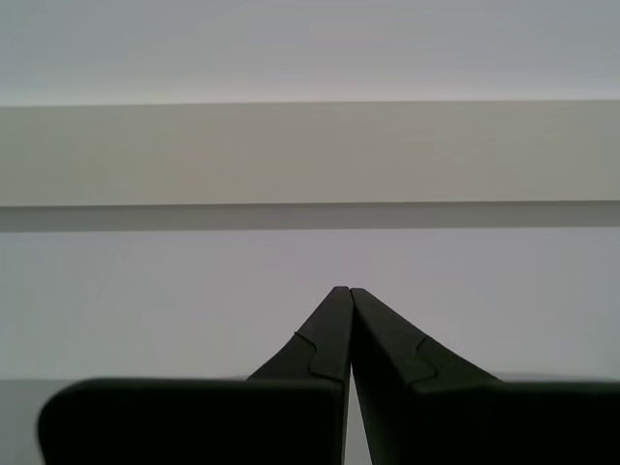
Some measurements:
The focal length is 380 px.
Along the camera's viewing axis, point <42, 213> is 20 in out.
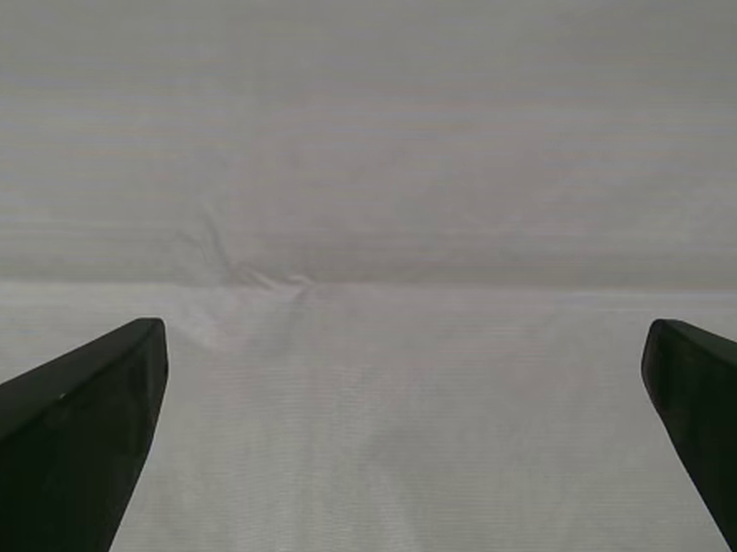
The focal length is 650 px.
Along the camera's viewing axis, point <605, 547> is 11 in out.
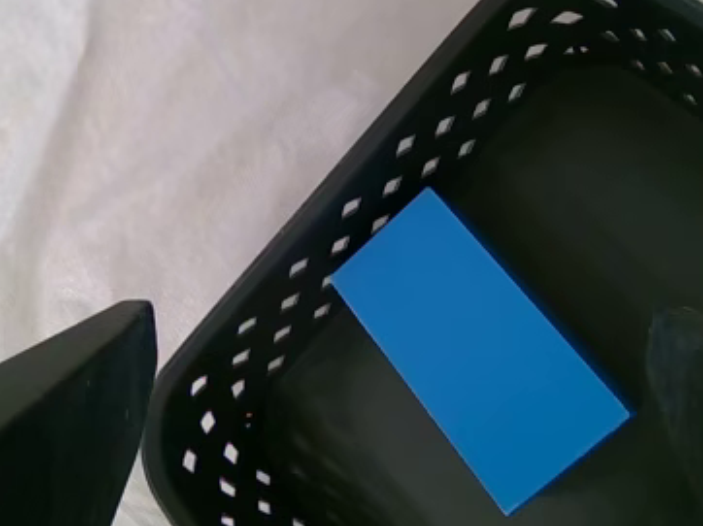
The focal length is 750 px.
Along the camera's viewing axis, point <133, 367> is 4 in out.
